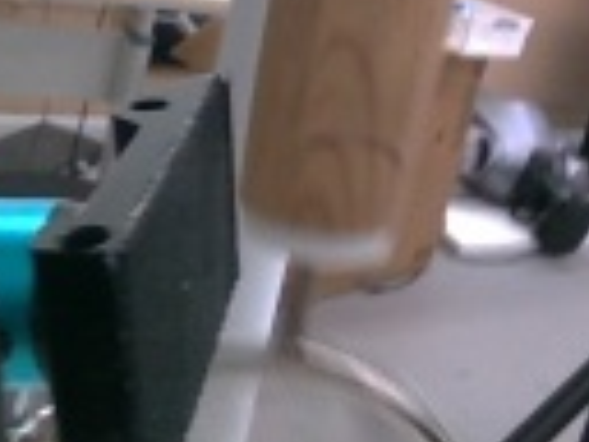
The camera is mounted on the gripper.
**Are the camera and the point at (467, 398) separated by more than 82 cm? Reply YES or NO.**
YES.

